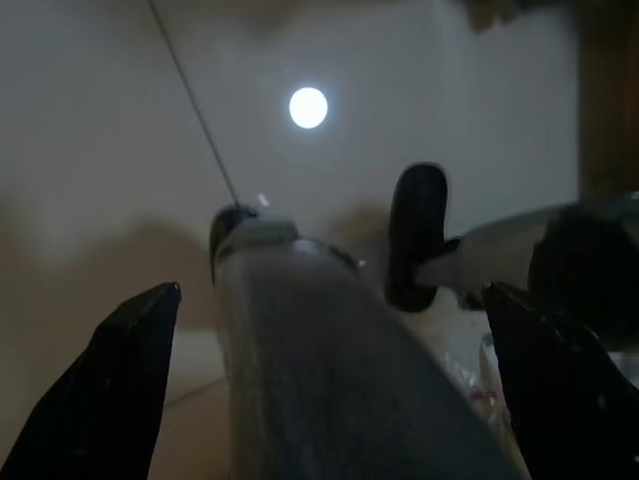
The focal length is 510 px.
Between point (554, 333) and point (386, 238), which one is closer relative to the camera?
point (554, 333)

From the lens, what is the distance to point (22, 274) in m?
0.576

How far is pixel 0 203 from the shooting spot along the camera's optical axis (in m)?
0.568

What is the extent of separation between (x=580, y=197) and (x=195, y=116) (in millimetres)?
549

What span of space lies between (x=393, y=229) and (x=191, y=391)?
324 millimetres

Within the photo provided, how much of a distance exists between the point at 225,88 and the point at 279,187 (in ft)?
0.426

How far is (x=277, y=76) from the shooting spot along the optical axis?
60.2 cm

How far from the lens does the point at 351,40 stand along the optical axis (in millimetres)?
615

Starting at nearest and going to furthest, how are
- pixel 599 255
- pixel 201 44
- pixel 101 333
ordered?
pixel 101 333 < pixel 599 255 < pixel 201 44

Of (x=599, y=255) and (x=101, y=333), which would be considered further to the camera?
(x=599, y=255)

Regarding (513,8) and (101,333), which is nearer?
(101,333)

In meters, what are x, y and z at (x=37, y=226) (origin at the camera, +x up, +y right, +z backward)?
(0.016, -0.325, -0.583)

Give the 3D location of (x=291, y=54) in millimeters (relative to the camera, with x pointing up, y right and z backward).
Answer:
(215, -32, -601)

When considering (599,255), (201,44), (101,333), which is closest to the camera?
(101,333)

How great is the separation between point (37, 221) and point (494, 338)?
59.7 centimetres

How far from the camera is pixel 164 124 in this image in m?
0.593

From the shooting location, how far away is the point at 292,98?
2.008 ft

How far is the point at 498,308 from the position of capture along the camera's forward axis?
0.355ft

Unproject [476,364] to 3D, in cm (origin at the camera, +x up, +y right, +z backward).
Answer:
(-17.7, 22.3, -73.3)

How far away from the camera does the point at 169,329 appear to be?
0.107m

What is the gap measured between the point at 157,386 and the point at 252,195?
536mm

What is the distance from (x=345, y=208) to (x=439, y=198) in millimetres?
115

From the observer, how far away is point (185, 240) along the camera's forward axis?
0.616m
